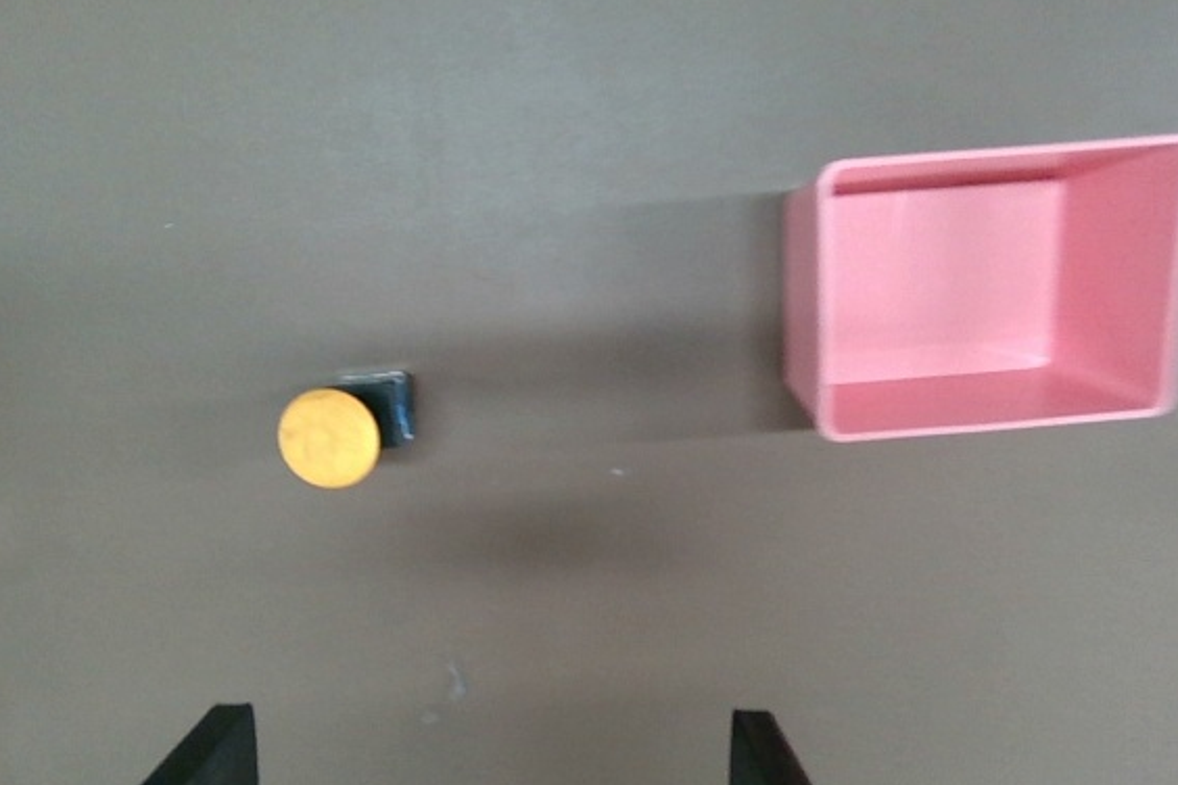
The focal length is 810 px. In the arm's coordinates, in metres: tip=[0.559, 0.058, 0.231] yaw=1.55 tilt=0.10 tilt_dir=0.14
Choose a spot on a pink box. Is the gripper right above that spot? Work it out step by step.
Pink box: pixel (982, 289)
Going straight down, the gripper lands at: (520, 458)
Error right in the image ≈ 0.220 m
Error up in the image ≈ 0.080 m
Image right, in the arm's axes = (cos(yaw), sin(yaw)) = (cos(1.55), sin(1.55)) = (0.021, 1.000)
Image up, in the arm's axes = (-sin(yaw), cos(yaw)) = (-1.000, 0.021)
Move = error right × image right + error up × image up = 0.220 × (0.021, 1.000) + 0.080 × (-1.000, 0.021) = (-0.075, 0.222) m
New position = tip + move = (0.559, 0.058) + (-0.075, 0.222) = (0.484, 0.280) m
Distance to move = √((-0.075)² + 0.222²) = 0.234 m
Lined up (within 0.02 m)? 0.234 ≥ 0.02, so no
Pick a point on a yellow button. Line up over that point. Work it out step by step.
Yellow button: pixel (328, 429)
Going straight down, the gripper lands at: (520, 458)
Error right in the image ≈ -0.071 m
Error up in the image ≈ 0.033 m
Image right, in the arm's axes = (cos(yaw), sin(yaw)) = (cos(1.55), sin(1.55)) = (0.021, 1.000)
Image up, in the arm's axes = (-sin(yaw), cos(yaw)) = (-1.000, 0.021)
Move = error right × image right + error up × image up = -0.071 × (0.021, 1.000) + 0.033 × (-1.000, 0.021) = (-0.034, -0.070) m
New position = tip + move = (0.559, 0.058) + (-0.034, -0.070) = (0.525, -0.012) m
Distance to move = √((-0.034)² + (-0.070)²) = 0.078 m
Lined up already (within 0.02 m)? 0.078 ≥ 0.02, so no
